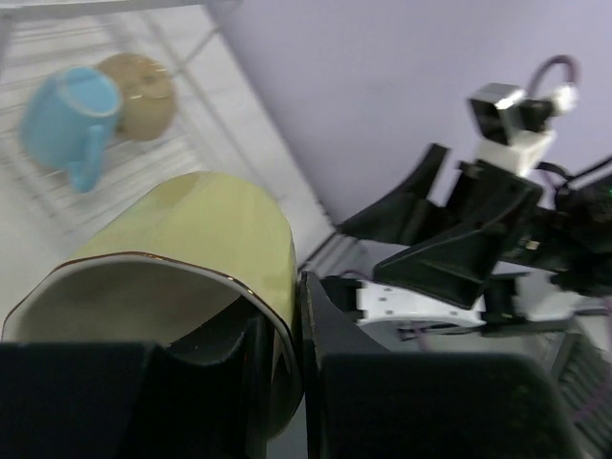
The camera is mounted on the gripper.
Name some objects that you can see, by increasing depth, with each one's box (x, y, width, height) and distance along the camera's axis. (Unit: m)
- light blue mug: [19, 67, 103, 125], 0.365 m
- brown mug: [98, 53, 79, 88], 0.470 m
- white dish rack: [0, 0, 224, 251], 0.501 m

